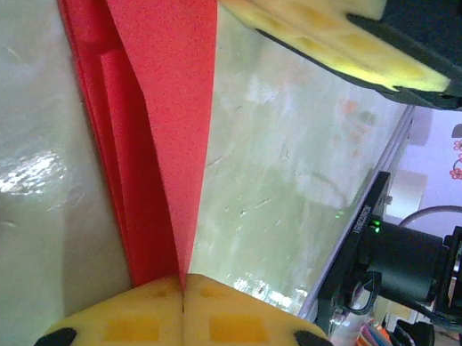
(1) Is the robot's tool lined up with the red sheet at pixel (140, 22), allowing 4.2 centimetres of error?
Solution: No.
